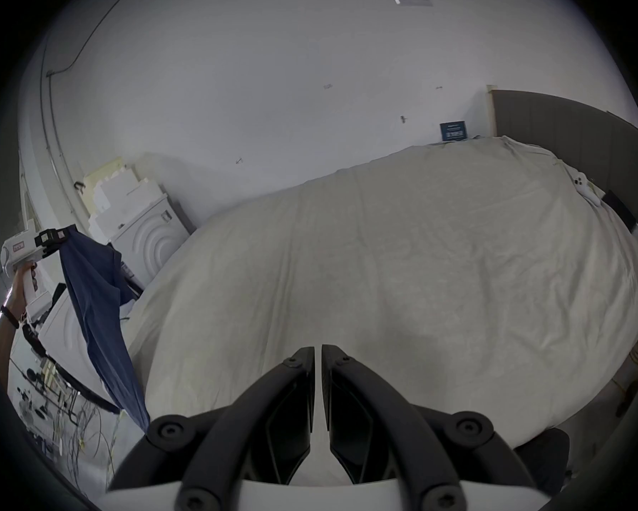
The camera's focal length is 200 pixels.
Question: What's the depth of the surface at (479, 314) in this frame? In centimeters, please. Number only.
Answer: 23.2

Question: What's the camera depth reading for the surface at (265, 127)? In centimeters, please. Number only.
Answer: 98.0

Question: Find the depth of the surface at (189, 374). In centimeters, please. Number only.
Answer: 32.4

